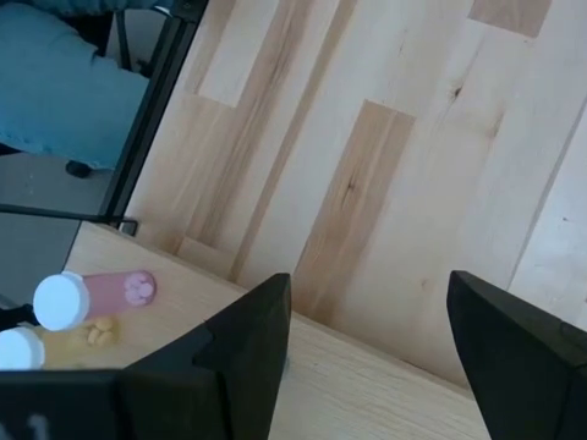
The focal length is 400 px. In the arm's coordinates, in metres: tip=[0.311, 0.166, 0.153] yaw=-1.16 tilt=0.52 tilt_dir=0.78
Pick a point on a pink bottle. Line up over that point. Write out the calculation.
Pink bottle: pixel (75, 298)
Where the gripper would land: (399, 278)
Offset right in the image ≈ -0.148 m
Offset up in the image ≈ -0.010 m
Image right, in the arm's axes = (cos(yaw), sin(yaw)) = (cos(-1.16), sin(-1.16)) = (0.399, -0.917)
Image up, in the arm's axes = (-sin(yaw), cos(yaw)) = (0.917, 0.399)
Move = offset right × image right + offset up × image up = -0.148 × (0.399, -0.917) + (-0.010) × (0.917, 0.399) = (-0.068, 0.132) m
New position = tip + move = (0.311, 0.166) + (-0.068, 0.132) = (0.243, 0.298) m
Length of the move = √((-0.068)² + 0.132²) = 0.148 m
Already lined up (within 0.02 m)? 0.148 ≥ 0.02, so no
